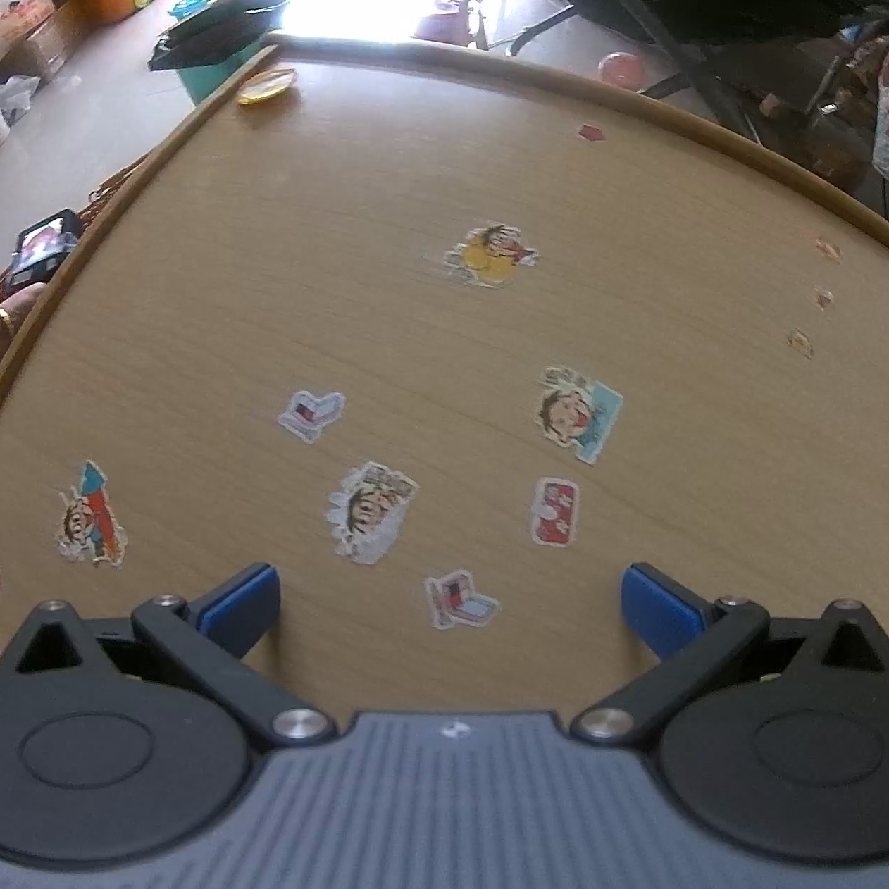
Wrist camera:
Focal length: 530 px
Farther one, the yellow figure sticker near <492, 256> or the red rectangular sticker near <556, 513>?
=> the yellow figure sticker
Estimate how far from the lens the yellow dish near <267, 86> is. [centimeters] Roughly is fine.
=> 23 centimeters
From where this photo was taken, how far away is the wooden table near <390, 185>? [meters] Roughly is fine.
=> 0.20 meters
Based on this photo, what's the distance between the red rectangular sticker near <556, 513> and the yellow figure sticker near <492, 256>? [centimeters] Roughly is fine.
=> 10 centimeters
